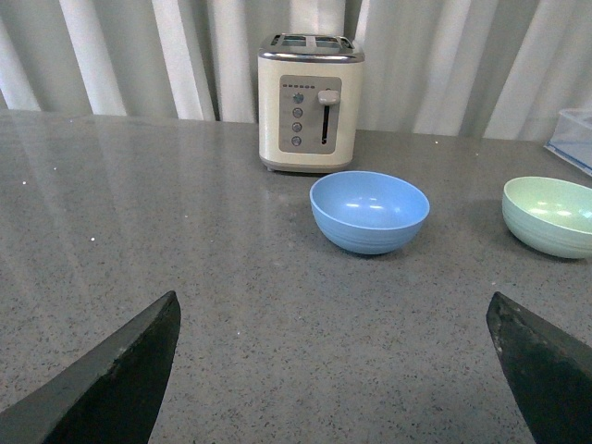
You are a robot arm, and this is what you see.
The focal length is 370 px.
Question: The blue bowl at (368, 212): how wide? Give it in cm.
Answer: Around 12.8 cm.

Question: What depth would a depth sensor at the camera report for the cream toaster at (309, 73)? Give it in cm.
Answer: Around 49.4 cm.

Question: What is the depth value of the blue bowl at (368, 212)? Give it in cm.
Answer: Around 47.6 cm.

